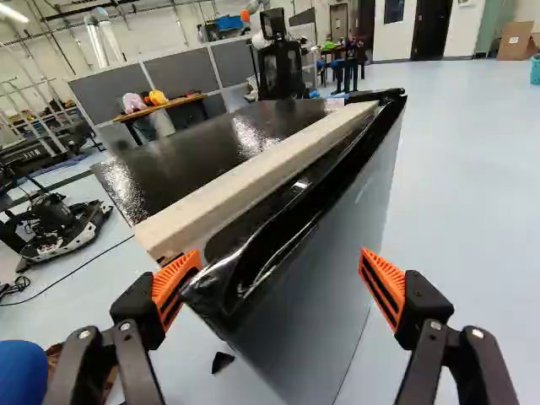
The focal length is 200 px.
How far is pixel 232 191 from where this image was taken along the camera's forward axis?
198 mm

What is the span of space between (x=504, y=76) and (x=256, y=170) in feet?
16.685

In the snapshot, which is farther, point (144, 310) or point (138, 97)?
point (138, 97)

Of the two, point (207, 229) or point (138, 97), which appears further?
point (138, 97)

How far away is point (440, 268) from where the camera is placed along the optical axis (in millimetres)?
875

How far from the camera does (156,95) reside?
2.134 meters

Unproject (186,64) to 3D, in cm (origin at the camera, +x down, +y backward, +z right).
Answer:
(-178.0, -242.0, -111.0)

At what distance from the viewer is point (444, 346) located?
0.095 m

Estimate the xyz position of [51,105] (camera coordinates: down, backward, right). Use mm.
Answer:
(-2120, -3877, -4582)

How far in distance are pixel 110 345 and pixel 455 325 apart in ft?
3.248

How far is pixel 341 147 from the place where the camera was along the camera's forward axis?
27.7 cm

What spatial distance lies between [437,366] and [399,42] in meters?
7.759

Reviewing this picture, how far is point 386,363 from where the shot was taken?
26.05 inches

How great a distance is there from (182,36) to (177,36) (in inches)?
5.45

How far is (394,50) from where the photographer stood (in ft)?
18.201

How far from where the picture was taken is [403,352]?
67.4 cm

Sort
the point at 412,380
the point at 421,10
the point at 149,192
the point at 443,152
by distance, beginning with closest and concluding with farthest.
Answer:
the point at 412,380 < the point at 149,192 < the point at 443,152 < the point at 421,10

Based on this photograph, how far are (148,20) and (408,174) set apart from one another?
6.349 m

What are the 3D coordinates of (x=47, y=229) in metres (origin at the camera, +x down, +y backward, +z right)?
(0.139, -1.495, -1.769)

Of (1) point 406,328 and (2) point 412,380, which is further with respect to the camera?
(1) point 406,328

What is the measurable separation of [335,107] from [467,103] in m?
3.202

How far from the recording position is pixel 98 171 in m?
0.332

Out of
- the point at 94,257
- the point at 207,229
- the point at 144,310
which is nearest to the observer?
the point at 144,310
